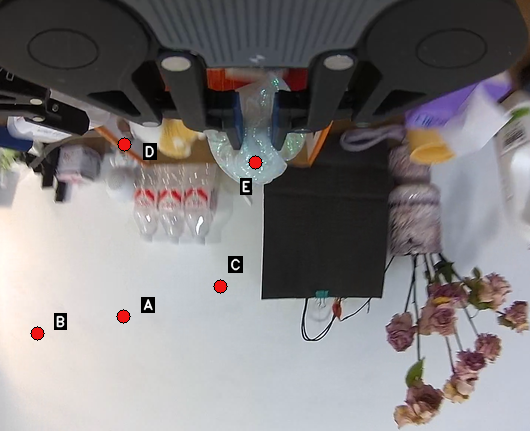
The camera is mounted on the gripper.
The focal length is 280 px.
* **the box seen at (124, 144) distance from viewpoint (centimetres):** 43
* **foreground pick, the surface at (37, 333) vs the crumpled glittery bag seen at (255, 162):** crumpled glittery bag seen at (255, 162)
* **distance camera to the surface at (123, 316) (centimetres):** 61
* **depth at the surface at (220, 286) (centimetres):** 62
